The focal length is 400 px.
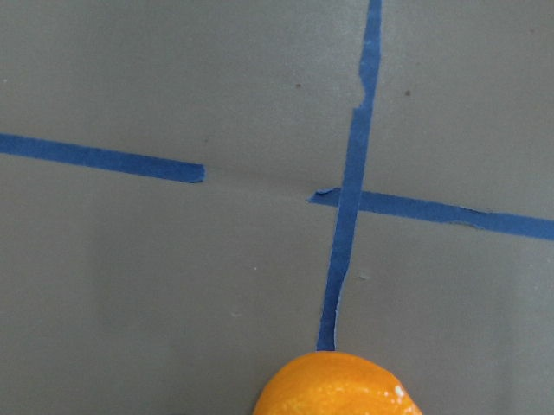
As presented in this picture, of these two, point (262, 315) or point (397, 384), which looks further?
point (262, 315)

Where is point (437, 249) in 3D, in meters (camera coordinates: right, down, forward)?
(0.079, 0.022, 0.198)

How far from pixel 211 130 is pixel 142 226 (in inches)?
2.29

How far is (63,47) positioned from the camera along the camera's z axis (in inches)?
7.91

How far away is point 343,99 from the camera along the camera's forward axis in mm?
202

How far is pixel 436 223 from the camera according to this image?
19.9cm

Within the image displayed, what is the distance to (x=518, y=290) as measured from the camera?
19.7 centimetres

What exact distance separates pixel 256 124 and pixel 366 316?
4.30 inches

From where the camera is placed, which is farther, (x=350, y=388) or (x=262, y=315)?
(x=262, y=315)

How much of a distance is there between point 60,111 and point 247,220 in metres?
0.11

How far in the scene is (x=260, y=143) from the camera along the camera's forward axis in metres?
0.20

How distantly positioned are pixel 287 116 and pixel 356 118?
1.36 inches

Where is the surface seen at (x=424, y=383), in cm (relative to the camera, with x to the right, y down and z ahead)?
(7.1, 8.6, 19.3)

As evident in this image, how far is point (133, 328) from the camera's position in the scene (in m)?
0.19

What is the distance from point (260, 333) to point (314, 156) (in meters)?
0.09

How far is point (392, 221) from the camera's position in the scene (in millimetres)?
198

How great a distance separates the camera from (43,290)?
19.3cm

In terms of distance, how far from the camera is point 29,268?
0.19 meters

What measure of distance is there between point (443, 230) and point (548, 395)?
95mm

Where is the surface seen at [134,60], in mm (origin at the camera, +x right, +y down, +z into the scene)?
(-72, -73, 201)

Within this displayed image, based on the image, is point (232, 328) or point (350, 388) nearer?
point (350, 388)
